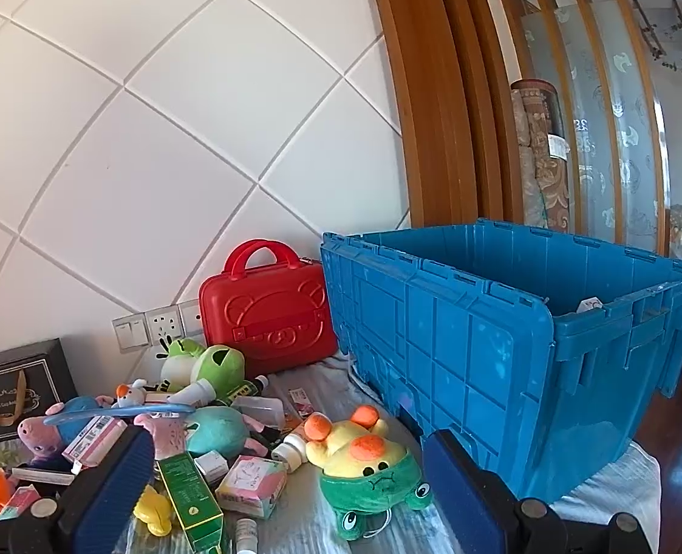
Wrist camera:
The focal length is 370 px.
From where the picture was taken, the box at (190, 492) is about 15.1 in away.
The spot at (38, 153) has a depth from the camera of 23.4 in.
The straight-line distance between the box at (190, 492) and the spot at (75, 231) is 24.4 in.
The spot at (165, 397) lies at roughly 22.7 in from the camera.
